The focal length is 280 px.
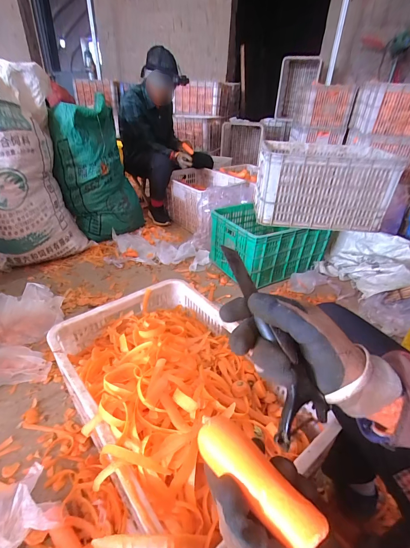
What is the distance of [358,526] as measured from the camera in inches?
22.17

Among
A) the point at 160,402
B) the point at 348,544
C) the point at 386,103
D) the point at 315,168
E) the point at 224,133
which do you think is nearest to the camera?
the point at 160,402

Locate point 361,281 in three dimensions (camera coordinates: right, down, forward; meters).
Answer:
(0.655, 0.030, 1.183)

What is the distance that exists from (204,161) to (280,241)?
1008 mm

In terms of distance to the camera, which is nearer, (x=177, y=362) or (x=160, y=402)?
(x=160, y=402)

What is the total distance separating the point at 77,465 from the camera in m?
0.64

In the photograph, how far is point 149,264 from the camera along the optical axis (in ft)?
4.47

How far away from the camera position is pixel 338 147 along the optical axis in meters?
1.27

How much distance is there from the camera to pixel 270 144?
1.25 meters

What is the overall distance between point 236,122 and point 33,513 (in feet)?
9.21

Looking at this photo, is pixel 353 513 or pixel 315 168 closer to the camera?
pixel 353 513

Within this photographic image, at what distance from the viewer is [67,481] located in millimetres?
611

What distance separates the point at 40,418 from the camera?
0.72 metres

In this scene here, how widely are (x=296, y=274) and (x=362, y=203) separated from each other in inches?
15.45

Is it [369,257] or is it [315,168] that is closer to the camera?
[315,168]

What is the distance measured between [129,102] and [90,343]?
1.52 m

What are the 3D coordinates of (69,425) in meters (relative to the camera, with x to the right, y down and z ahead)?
(-0.339, 0.380, 0.711)

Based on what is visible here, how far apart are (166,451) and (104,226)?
1302 mm

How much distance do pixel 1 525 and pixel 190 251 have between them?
3.661 ft

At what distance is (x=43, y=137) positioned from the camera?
1.23 meters

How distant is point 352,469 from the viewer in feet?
1.84

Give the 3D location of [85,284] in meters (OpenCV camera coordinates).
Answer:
(-0.514, 0.044, 1.218)

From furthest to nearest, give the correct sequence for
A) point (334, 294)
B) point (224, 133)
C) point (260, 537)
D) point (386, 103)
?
point (224, 133) > point (386, 103) > point (334, 294) > point (260, 537)
